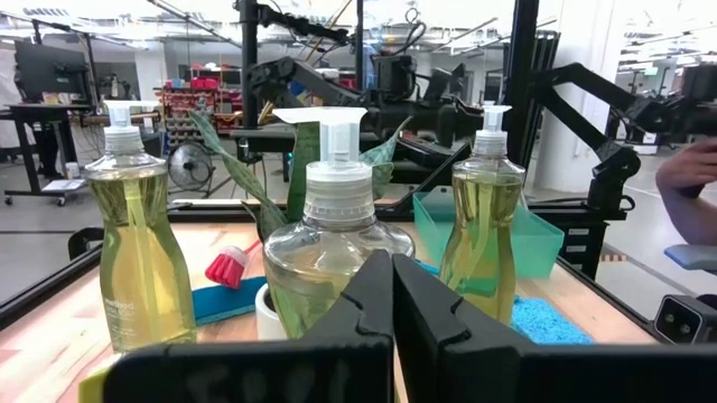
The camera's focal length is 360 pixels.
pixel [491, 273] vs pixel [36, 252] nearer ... pixel [491, 273]
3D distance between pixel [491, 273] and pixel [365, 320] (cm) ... 28.6
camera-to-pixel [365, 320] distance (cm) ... 6.5
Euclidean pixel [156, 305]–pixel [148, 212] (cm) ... 8.9
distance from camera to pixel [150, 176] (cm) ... 31.0
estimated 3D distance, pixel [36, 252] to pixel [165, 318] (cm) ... 246.3
